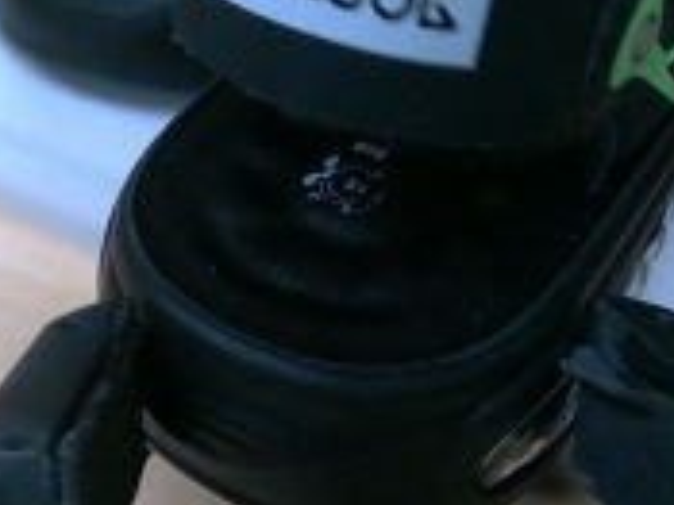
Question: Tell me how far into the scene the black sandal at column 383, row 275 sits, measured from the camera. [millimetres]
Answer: about 93 millimetres

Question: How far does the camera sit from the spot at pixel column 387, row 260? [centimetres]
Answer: about 9.4 centimetres

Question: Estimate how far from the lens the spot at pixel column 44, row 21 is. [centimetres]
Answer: about 15.9 centimetres

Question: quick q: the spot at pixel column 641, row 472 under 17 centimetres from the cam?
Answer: yep

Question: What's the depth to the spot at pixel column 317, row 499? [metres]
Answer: about 0.091 metres

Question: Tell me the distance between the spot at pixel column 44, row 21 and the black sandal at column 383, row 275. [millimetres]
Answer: about 101 millimetres

